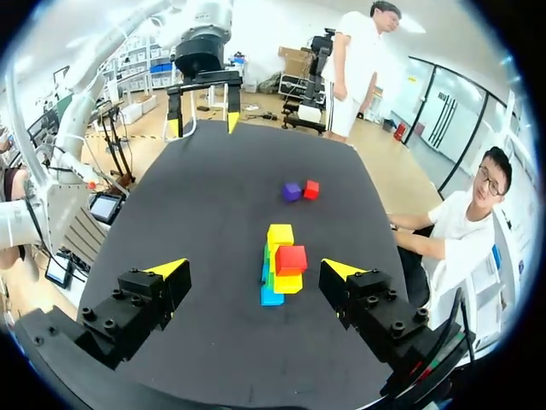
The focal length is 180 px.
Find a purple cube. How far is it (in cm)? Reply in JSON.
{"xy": [291, 190], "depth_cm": 39.5}
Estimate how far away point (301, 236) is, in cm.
35.0
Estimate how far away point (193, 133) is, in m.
0.56
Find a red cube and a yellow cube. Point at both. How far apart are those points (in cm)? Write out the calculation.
Red cube: at (291, 260), depth ≈ 19.2 cm
Yellow cube: at (288, 285), depth ≈ 20.1 cm
Gap in the image plane ≈ 3.8 cm
Depth gap = 20.1 − 19.2 = 0.9 cm
Total distance = √(gap in the image plane² + depth gap²) = √(3.8² + 0.9²) = 3.9 cm
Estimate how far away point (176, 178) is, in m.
0.41
